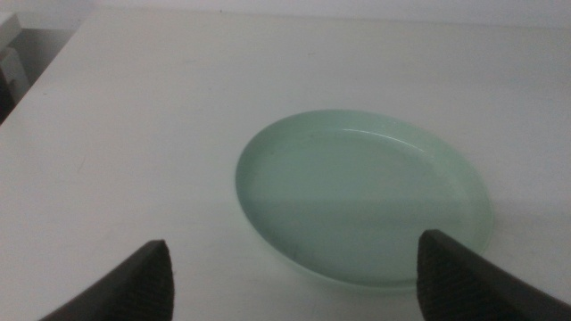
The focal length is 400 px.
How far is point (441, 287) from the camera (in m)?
0.103
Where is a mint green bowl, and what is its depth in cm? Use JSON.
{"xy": [362, 196], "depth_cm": 30.3}
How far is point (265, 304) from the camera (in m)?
0.231
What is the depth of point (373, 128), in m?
0.364
